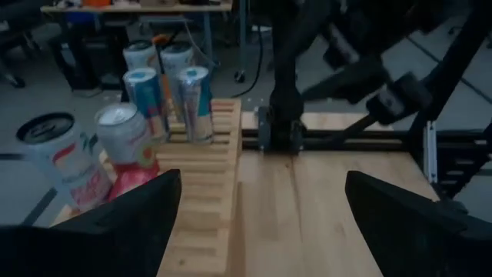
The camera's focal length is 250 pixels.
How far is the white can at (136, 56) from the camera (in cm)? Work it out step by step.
True span ≈ 5.6 cm
Opposite edges: (124, 56), (157, 56)
Span in the image = 157 - 124 = 33 px
Distance from the camera = focal length · true span / span in the image = 250 · 5.6 / 33 = 42.4 cm
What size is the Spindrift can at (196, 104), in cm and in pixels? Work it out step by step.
True span ≈ 13.6 cm
Opposite edges: (192, 67), (201, 142)
Span in the image = √((201 - 192)² + (142 - 67)²) = 76 px
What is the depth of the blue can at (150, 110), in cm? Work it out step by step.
True span ≈ 13.3 cm
Opposite edges: (137, 69), (160, 141)
Span in the image = √((160 - 137)² + (141 - 69)²) = 76 px
Distance from the camera = focal length · true span / span in the image = 250 · 13.3 / 76 = 43.8 cm
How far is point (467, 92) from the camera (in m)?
2.628
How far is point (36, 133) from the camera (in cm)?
25.6
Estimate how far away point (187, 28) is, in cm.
342.9
